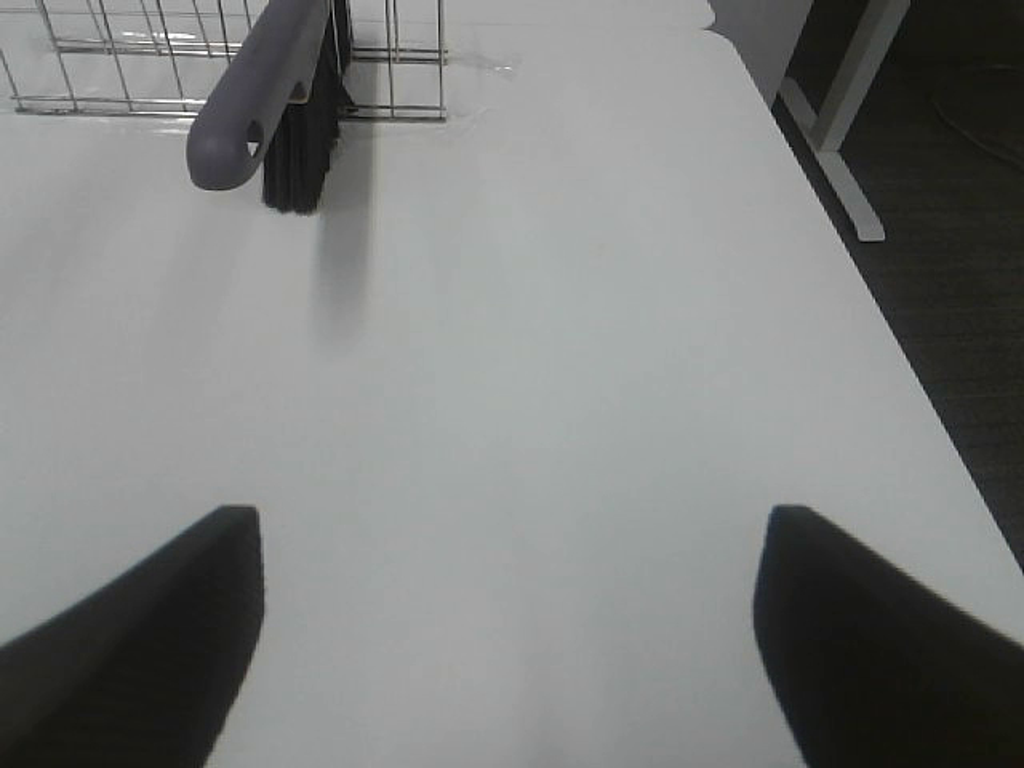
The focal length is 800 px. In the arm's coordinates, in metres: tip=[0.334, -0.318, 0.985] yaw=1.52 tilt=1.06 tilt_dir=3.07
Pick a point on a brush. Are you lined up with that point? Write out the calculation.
Brush: at (264, 96)
Where the gripper would land if lowered straight down: below the image
Error right in the image ≈ -0.104 m
Error up in the image ≈ 0.277 m
Image right, in the arm's axes = (cos(yaw), sin(yaw)) = (cos(1.52), sin(1.52)) = (0.051, 0.999)
Image up, in the arm's axes = (-sin(yaw), cos(yaw)) = (-0.999, 0.051)
Move = error right · image right + error up · image up = -0.104 · (0.051, 0.999) + 0.277 · (-0.999, 0.051) = (-0.282, -0.090) m
Target = tip + move = (0.334, -0.318) + (-0.282, -0.090) = (0.052, -0.408) m
Length of the move = √((-0.282)² + (-0.090)²) = 0.296 m
Lined up (within 0.02 m)? 0.296 ≥ 0.02, so no
